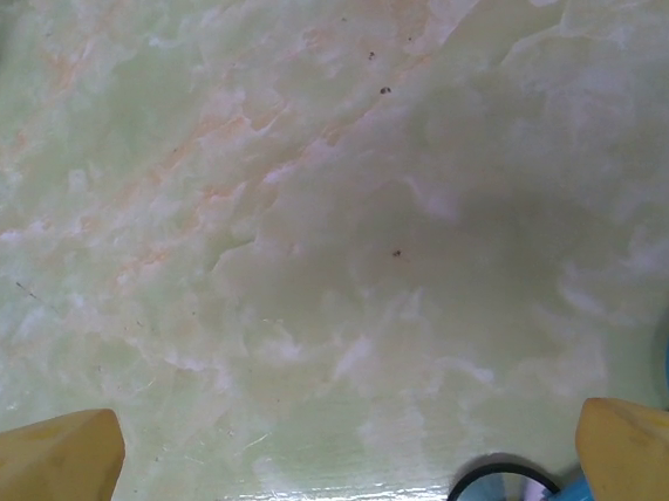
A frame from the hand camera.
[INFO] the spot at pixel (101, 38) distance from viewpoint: 25.9cm
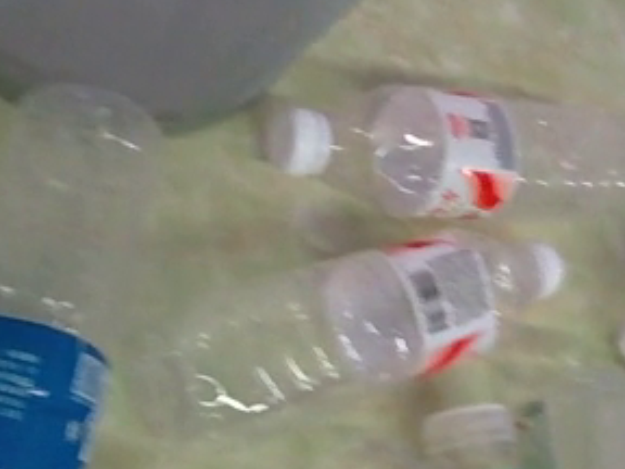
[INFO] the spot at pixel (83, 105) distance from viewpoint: 33.5cm
